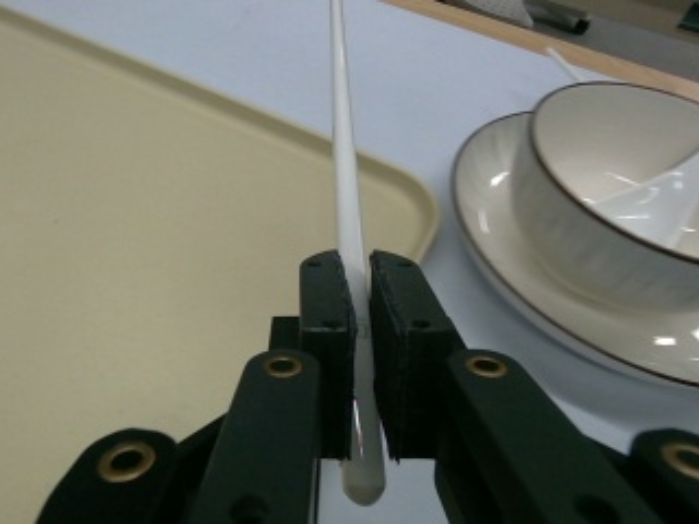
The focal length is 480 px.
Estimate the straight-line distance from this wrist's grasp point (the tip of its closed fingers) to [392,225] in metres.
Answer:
0.142

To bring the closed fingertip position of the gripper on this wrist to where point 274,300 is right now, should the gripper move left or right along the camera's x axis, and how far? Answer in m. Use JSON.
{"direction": "left", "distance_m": 0.034}

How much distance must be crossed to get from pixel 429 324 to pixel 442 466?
2.3 cm

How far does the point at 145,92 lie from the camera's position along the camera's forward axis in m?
0.294

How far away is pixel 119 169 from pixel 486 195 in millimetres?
197

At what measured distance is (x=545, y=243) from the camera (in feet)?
0.662

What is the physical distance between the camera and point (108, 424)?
16.5 cm

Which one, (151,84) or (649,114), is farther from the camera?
(151,84)

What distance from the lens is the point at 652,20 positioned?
3.721 feet

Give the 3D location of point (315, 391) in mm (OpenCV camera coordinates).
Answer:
(-5, 17, 63)

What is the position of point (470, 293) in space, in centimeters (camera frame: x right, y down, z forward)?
(5.8, 1.5, 23.3)

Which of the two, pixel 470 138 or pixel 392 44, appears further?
pixel 392 44

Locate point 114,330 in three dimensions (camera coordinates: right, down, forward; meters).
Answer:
(-0.097, 0.029, 0.189)

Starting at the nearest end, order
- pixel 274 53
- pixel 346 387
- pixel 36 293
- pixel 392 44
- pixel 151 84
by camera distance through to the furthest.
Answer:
pixel 346 387 → pixel 36 293 → pixel 151 84 → pixel 274 53 → pixel 392 44

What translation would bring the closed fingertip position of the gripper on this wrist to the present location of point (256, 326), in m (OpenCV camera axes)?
(-0.040, 0.019, 0.088)

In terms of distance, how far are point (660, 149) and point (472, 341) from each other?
134 millimetres

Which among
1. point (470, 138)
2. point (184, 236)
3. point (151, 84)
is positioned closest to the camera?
point (184, 236)

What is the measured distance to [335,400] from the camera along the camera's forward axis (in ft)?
0.255

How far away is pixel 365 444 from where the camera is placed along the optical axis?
8.5 cm

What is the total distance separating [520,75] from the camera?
38.0 cm

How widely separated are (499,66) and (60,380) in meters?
0.370

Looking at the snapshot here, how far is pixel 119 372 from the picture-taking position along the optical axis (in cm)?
17.8

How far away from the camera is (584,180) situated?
0.808 feet

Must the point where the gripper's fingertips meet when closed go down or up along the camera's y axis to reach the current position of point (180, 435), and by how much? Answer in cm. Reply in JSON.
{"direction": "down", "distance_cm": 5.5}

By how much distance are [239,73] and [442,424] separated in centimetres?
31.1

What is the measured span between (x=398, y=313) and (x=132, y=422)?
13.2 cm

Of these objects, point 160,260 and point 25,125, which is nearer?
point 160,260
